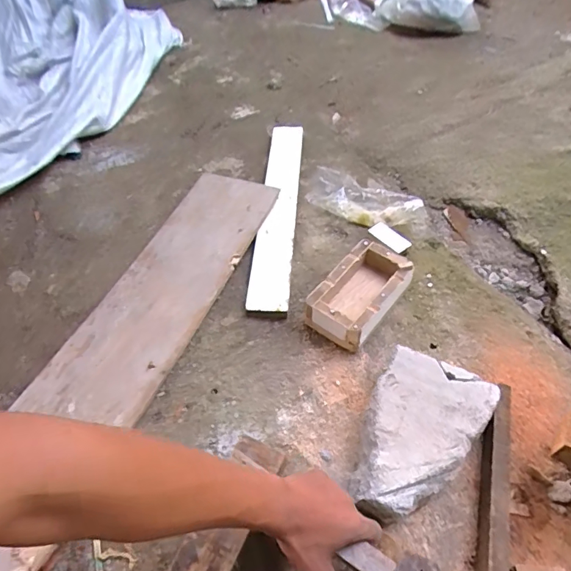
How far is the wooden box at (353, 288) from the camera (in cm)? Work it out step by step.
Edge pixels: (391, 250), (323, 336)
Real span ≈ 17.2 cm
Span in pixels = √((391 − 323)² + (336 − 250)²) = 110 px
Focal length ≈ 460 px
Distance = focal length × real span / span in pixels = 460 × 17.2 / 110 = 71.9 cm
